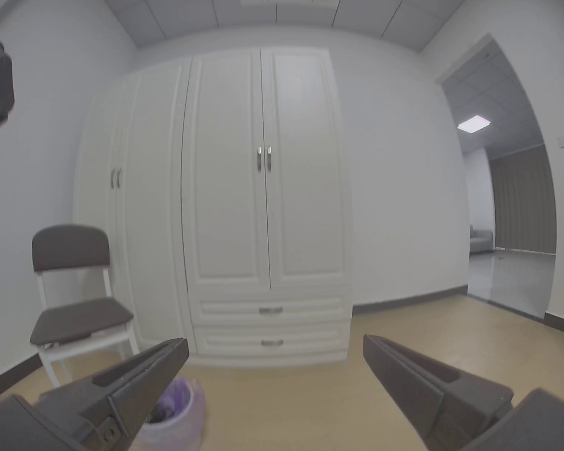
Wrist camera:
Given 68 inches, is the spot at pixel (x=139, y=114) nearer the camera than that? yes
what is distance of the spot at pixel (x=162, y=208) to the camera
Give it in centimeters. Depth: 81.5 centimeters.
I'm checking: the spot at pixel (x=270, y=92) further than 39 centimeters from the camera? yes
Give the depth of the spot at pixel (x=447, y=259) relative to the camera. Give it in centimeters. 149.7 centimeters or so.
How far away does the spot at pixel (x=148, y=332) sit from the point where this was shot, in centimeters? I'd say 78.8 centimeters.
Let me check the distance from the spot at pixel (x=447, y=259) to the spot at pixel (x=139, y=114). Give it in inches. roughly 104.5 inches
